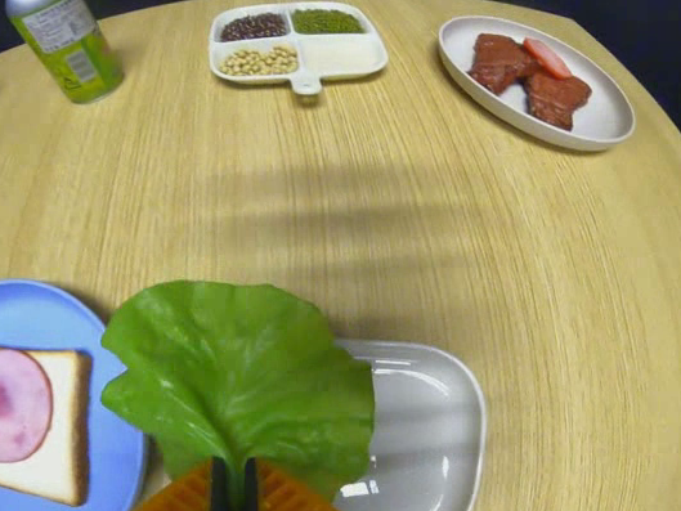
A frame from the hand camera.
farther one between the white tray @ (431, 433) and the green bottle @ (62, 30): The green bottle
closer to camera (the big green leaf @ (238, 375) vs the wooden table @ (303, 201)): The big green leaf
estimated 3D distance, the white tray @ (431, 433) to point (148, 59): 45.6 centimeters
